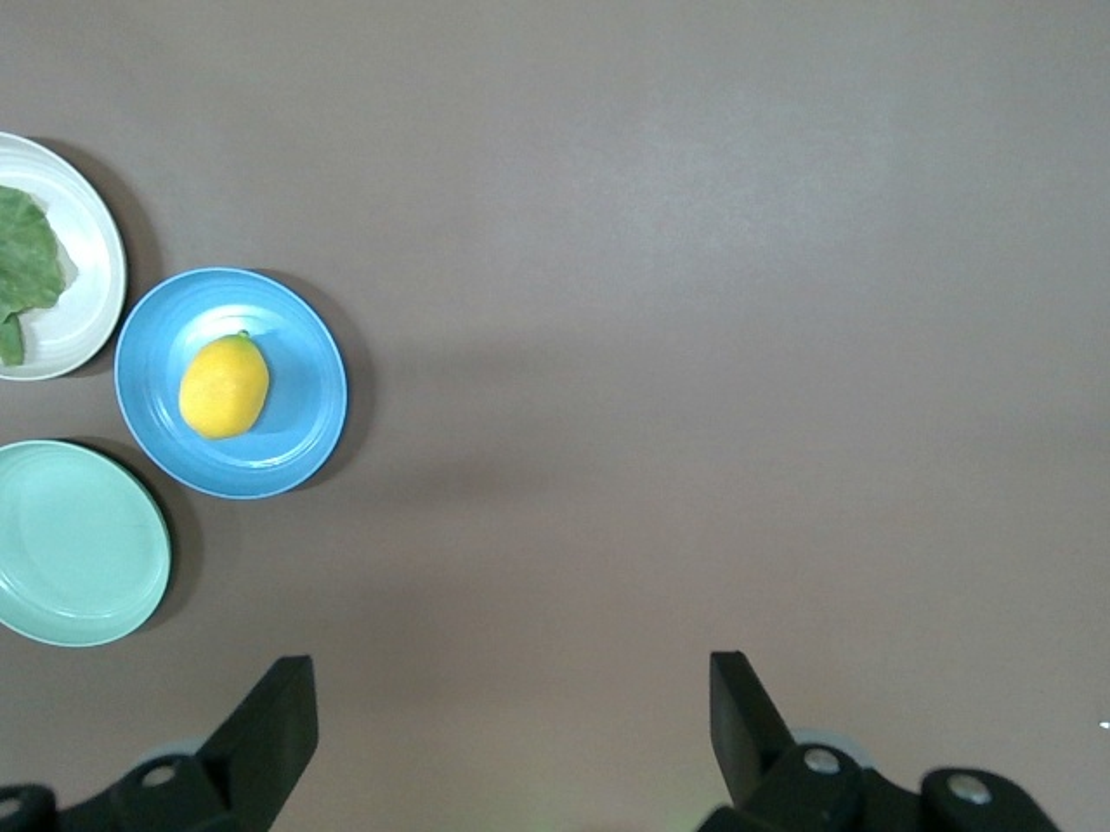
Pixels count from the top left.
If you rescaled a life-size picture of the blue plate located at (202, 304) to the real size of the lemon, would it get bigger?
No
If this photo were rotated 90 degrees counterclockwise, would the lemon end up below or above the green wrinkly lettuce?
Above
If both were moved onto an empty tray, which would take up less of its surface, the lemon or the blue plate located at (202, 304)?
The lemon
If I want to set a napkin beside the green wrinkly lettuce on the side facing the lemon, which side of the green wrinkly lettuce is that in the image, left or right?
Right
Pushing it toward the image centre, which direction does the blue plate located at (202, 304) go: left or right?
Right
